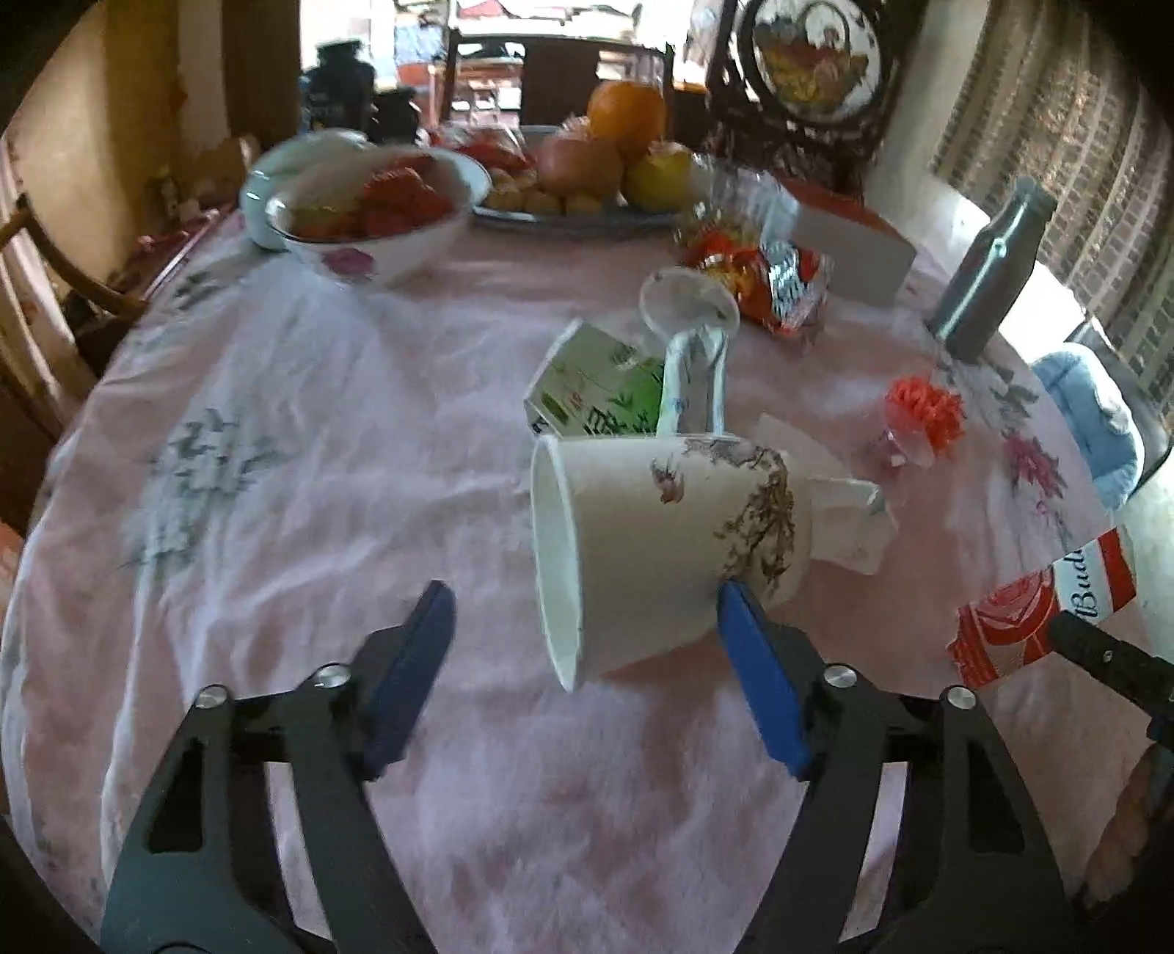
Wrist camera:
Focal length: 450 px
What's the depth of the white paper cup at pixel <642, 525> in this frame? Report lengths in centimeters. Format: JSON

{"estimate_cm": 10.6}

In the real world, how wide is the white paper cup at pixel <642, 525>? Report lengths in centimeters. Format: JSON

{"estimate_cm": 6.0}

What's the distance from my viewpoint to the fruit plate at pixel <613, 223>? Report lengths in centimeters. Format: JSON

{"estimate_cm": 31.6}

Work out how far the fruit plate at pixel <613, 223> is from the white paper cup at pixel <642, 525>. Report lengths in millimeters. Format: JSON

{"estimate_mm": 294}

